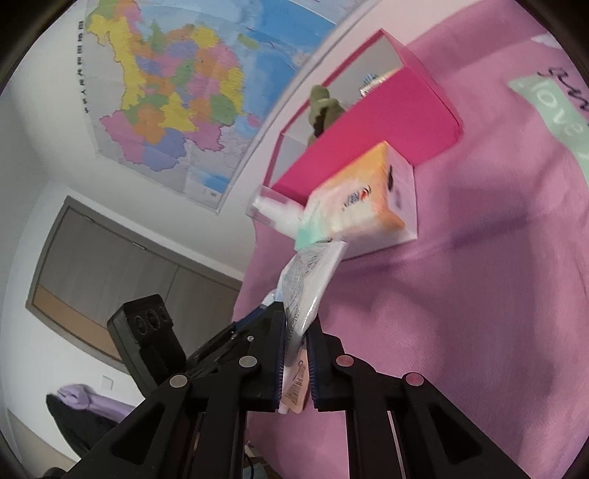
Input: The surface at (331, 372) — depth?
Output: 0.073 m
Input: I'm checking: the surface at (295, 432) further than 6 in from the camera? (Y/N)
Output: Y
